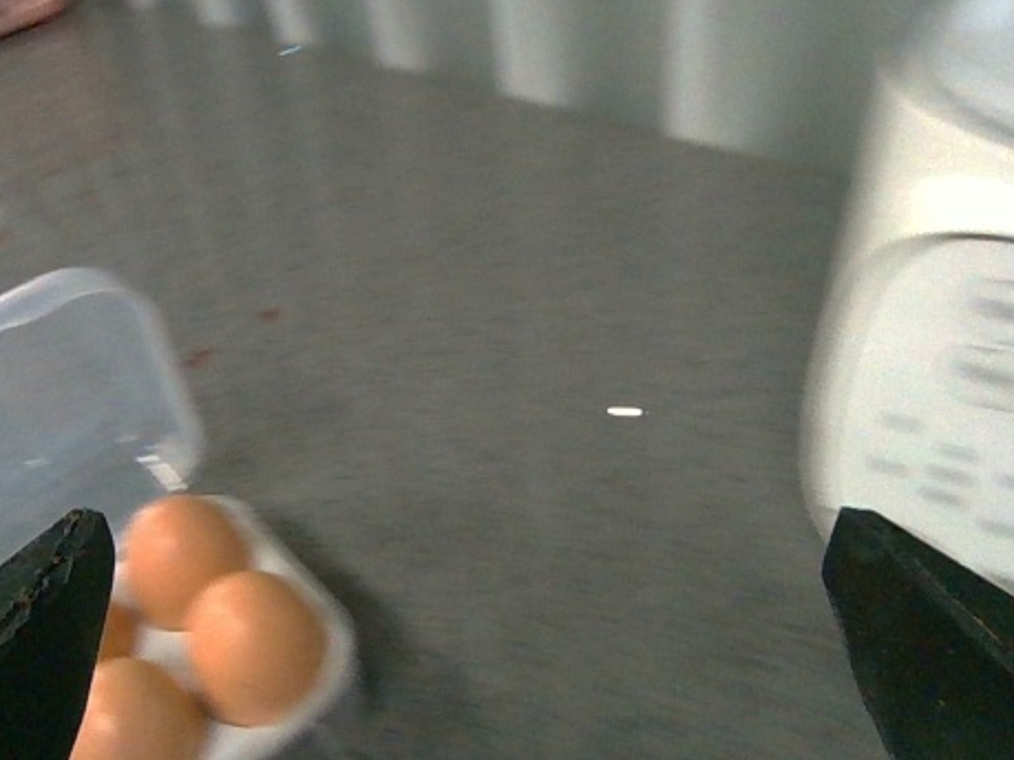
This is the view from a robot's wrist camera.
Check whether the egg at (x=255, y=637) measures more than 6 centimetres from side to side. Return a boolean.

False

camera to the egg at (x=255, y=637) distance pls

9.9 inches

